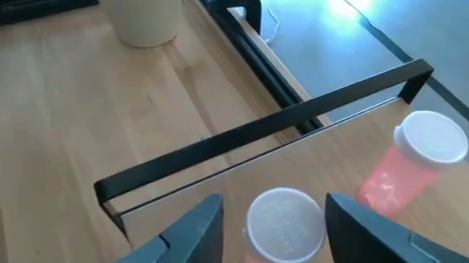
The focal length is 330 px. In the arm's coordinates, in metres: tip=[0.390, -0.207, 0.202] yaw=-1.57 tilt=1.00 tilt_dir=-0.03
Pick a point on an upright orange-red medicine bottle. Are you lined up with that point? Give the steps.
Upright orange-red medicine bottle: pixel (281, 238)
Going straight down, the gripper lands at: (280, 205)
Error right in the picture: about 0.000 m
Error up in the picture: about -0.011 m
Picture right, in the arm's axes = (cos(yaw), sin(yaw)) = (cos(-1.57), sin(-1.57)) = (0.001, -1.000)
Picture up, in the arm's axes = (-sin(yaw), cos(yaw)) = (1.000, 0.001)
Move = error right * picture right + error up * picture up = 0.000 * (0.001, -1.000) + (-0.011) * (1.000, 0.001) = (-0.011, 0.000) m
Target = tip + move = (0.390, -0.207) + (-0.011, 0.000) = (0.379, -0.207) m
Length of the move = sqrt((-0.011)^2 + 0.000^2) = 0.011 m
Lined up (within 0.02 m)? 0.011 < 0.02, so yes
